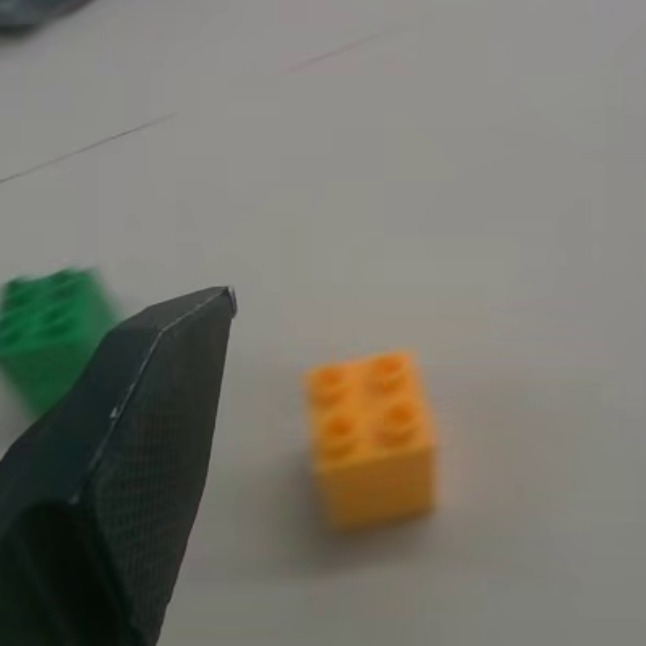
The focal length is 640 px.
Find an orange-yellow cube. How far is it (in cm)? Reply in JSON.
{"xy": [368, 403], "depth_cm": 15.5}
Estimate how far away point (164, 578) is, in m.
0.068
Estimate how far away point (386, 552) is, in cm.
15.8
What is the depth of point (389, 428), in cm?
14.9
